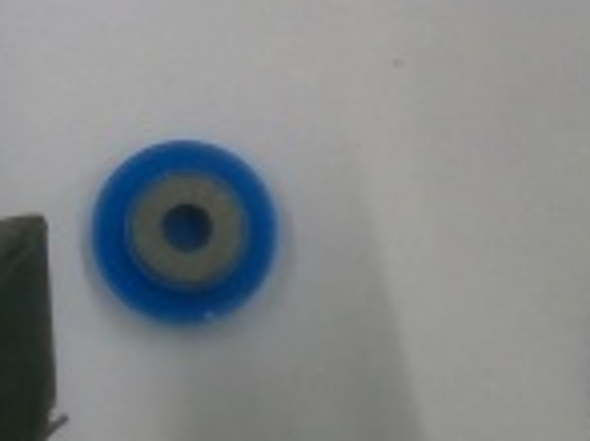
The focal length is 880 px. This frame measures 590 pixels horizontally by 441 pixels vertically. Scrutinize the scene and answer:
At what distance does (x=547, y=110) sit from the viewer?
0.521 feet

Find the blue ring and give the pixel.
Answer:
[190,230]

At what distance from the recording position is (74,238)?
0.467ft

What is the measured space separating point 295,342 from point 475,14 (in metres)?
0.068

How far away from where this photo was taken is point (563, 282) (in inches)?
6.04

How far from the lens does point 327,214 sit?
0.149 m

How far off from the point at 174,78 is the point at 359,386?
0.061 metres

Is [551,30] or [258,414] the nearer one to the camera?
[258,414]

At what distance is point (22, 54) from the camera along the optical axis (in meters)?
0.146

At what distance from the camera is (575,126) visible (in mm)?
159

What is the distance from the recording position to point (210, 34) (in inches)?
5.99

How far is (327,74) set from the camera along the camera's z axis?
15.4cm

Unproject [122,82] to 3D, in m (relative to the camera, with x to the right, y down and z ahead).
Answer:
(-0.030, -0.024, 0.148)

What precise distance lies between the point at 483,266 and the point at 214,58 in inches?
2.31

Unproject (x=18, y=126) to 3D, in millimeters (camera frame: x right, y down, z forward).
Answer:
(-47, -16, 144)

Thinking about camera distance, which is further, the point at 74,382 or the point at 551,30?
the point at 551,30

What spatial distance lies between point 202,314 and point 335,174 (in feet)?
0.110
